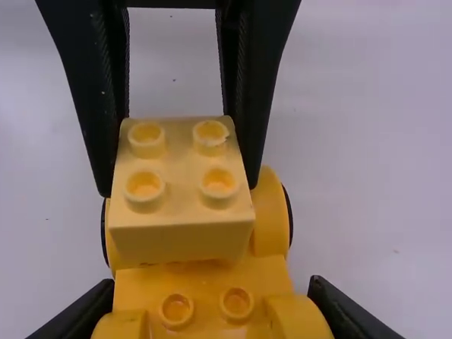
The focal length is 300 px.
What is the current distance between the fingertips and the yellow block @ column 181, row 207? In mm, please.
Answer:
40 millimeters from the fingertips.
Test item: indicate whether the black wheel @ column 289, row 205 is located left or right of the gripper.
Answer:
Easy: right.
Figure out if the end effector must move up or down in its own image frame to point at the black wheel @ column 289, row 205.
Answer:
In the picture, up.
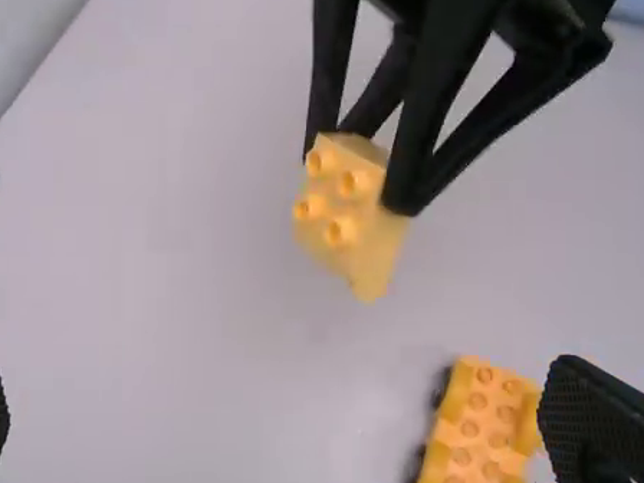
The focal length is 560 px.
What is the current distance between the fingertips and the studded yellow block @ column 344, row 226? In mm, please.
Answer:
79 millimeters from the fingertips.
